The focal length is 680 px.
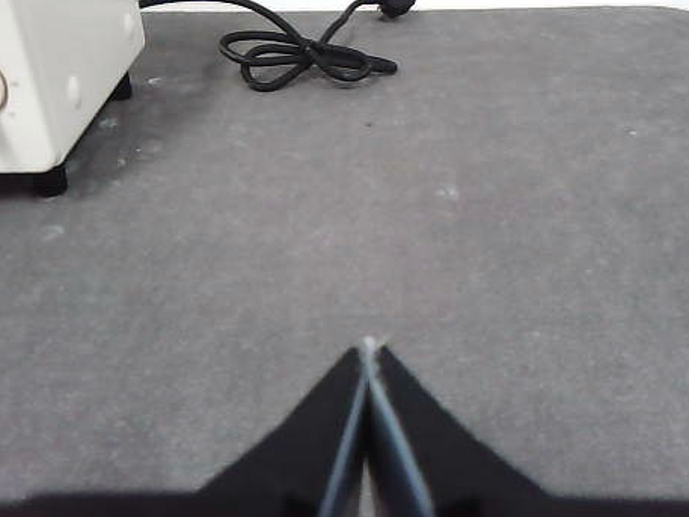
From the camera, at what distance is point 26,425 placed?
272 millimetres

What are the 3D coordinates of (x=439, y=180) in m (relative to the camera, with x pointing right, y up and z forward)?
(0.061, 0.050, 0.429)

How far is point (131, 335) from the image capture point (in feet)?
1.028

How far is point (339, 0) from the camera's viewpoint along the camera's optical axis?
72.3 centimetres

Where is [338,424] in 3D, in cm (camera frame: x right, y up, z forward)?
(-0.1, -2.3, 9.6)

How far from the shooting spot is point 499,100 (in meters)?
0.531

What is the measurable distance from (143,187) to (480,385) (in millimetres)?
246

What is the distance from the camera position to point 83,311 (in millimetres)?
328

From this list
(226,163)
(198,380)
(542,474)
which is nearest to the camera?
(542,474)

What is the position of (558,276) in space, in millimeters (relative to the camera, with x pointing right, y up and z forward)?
(110, -9, 346)

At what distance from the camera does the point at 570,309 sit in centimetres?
32.4

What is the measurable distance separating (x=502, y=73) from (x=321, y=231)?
0.288 metres

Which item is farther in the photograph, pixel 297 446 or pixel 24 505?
pixel 297 446

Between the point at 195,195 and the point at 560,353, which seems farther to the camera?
the point at 195,195

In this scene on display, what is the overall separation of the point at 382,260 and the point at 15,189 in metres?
0.230

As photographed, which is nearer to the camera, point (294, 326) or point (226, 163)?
point (294, 326)

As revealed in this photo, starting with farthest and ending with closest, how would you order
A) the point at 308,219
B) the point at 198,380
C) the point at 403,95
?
the point at 403,95, the point at 308,219, the point at 198,380

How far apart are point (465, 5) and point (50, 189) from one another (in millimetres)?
498

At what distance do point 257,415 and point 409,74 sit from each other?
386mm

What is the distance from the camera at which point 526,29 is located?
671 millimetres

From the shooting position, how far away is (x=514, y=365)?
0.295 meters

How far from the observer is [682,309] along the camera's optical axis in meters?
0.323

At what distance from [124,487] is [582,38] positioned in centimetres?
58.5
